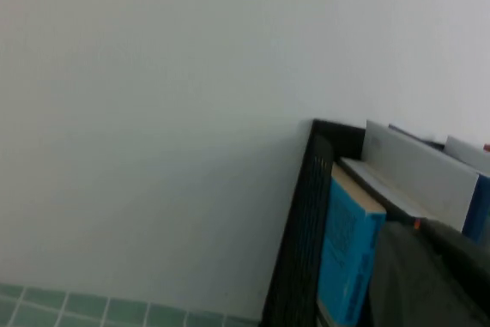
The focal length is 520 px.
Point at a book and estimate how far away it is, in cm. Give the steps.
Location: (433, 178)
Edge pixels: (409, 197), (435, 149)
Apparent size = √((435 - 409)² + (197 - 149)²) = 55 px
Physical size ≈ 5.3 cm
Distance from the camera = focal length · physical size / apparent size = 520 · 5.3 / 55 = 50.1 cm
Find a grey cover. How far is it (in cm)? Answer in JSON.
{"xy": [414, 292], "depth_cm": 8.4}
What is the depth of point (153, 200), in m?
0.619
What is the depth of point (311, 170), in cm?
61.6
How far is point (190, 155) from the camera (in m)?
0.609
